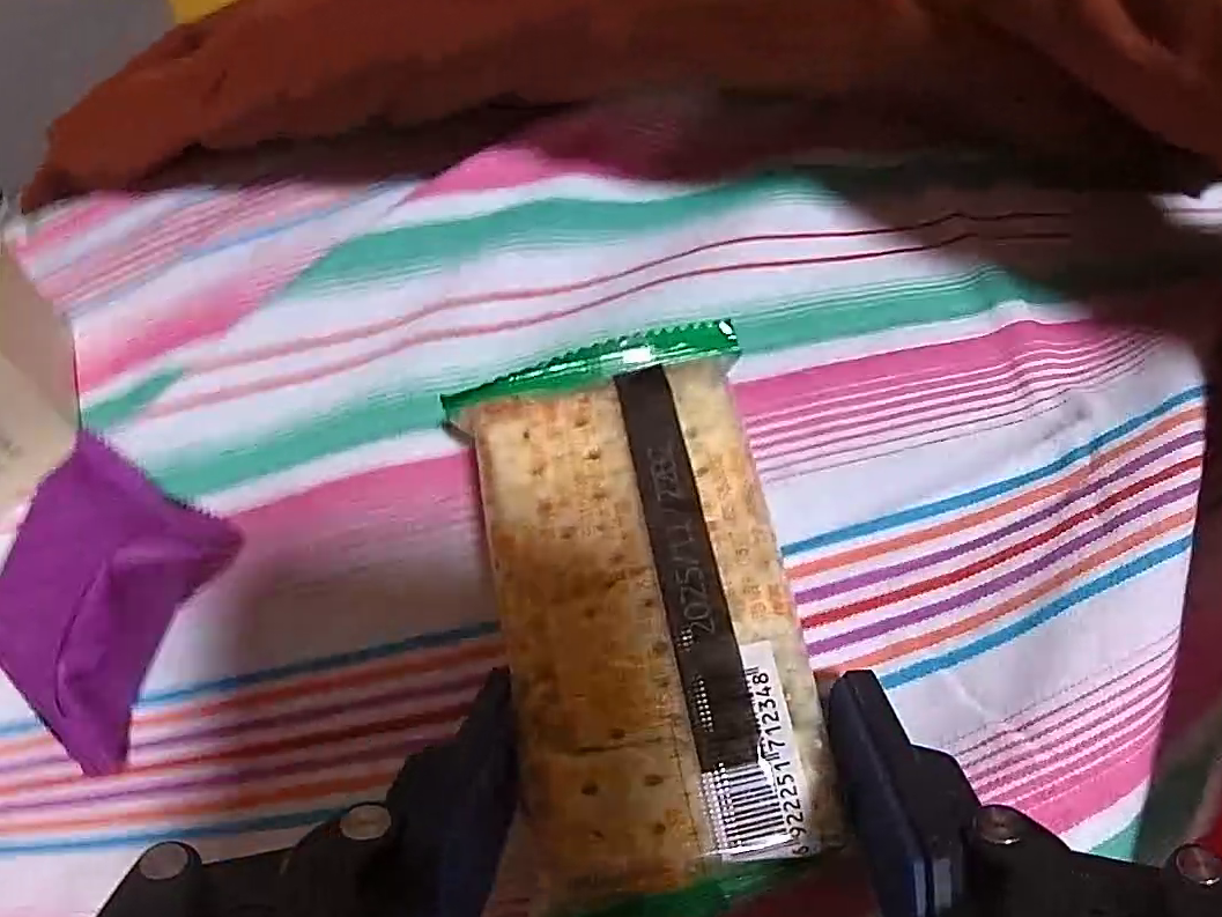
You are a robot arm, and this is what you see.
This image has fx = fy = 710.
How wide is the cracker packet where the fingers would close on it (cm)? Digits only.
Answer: 4.7
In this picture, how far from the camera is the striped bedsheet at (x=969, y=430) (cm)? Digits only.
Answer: 14.6
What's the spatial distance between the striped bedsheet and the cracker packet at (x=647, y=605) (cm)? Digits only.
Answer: 8.4
